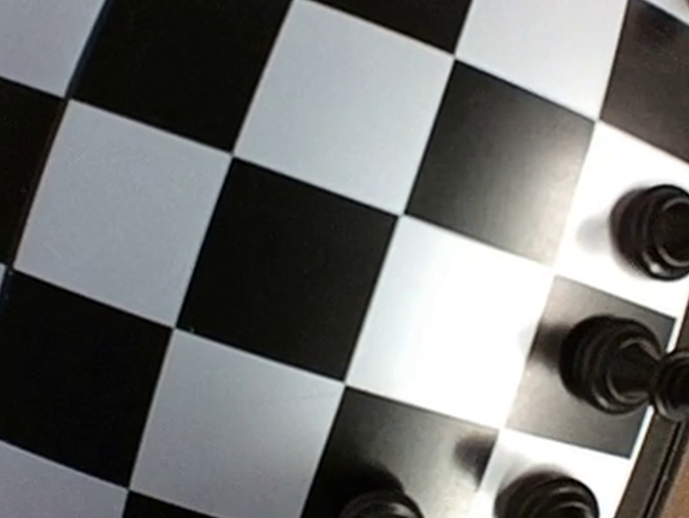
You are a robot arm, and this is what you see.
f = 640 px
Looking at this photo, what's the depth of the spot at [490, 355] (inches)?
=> 4.6 inches.
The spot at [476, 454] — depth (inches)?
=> 4.6 inches.
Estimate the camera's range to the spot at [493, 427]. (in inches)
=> 4.6 inches.
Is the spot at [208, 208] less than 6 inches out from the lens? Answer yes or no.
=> Yes.
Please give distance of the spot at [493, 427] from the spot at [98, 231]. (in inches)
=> 3.2 inches.
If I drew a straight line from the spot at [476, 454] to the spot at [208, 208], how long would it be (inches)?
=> 2.6 inches.
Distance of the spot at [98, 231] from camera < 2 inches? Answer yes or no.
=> No.
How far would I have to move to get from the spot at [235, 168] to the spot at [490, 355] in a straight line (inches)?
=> 2.2 inches.
